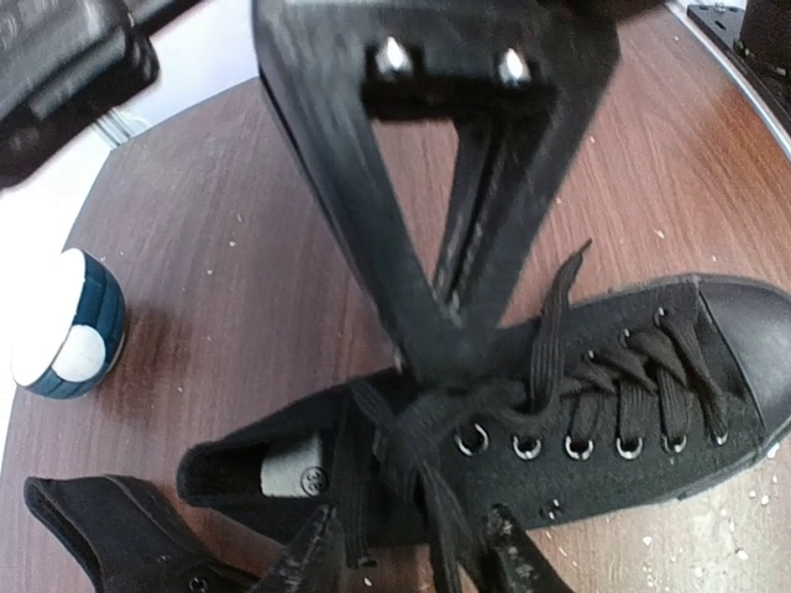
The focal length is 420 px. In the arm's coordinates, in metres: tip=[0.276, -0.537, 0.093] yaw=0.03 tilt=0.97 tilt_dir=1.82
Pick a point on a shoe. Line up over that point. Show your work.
Shoe: at (647, 392)
Going straight down, the gripper lands at: (466, 521)
Gap right in the image ≈ 0.069 m
Gap up in the image ≈ 0.034 m
Image right, in the arm's axes = (cos(yaw), sin(yaw)) = (cos(0.03), sin(0.03)) = (1.000, 0.030)
Image up, in the arm's axes = (-sin(yaw), cos(yaw)) = (-0.030, 1.000)
Move = gap right × image right + gap up × image up = 0.069 × (1.000, 0.030) + 0.034 × (-0.030, 1.000) = (0.068, 0.036) m
Goal = tip + move = (0.276, -0.537) + (0.068, 0.036) = (0.344, -0.501) m
Distance to move = √(0.068² + 0.036²) = 0.077 m
Lined up to begin with (within 0.02 m)? 0.077 ≥ 0.02, so no
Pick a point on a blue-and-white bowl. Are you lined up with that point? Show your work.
Blue-and-white bowl: at (67, 345)
Going straight down, the gripper lands at: (466, 521)
Gap right in the image ≈ -0.231 m
Gap up in the image ≈ 0.078 m
Image right, in the arm's axes = (cos(yaw), sin(yaw)) = (cos(0.03), sin(0.03)) = (1.000, 0.030)
Image up, in the arm's axes = (-sin(yaw), cos(yaw)) = (-0.030, 1.000)
Move = gap right × image right + gap up × image up = -0.231 × (1.000, 0.030) + 0.078 × (-0.030, 1.000) = (-0.233, 0.071) m
Goal = tip + move = (0.276, -0.537) + (-0.233, 0.071) = (0.043, -0.466) m
Distance to move = √((-0.233)² + 0.071²) = 0.244 m
Lined up (within 0.02 m)? 0.244 ≥ 0.02, so no
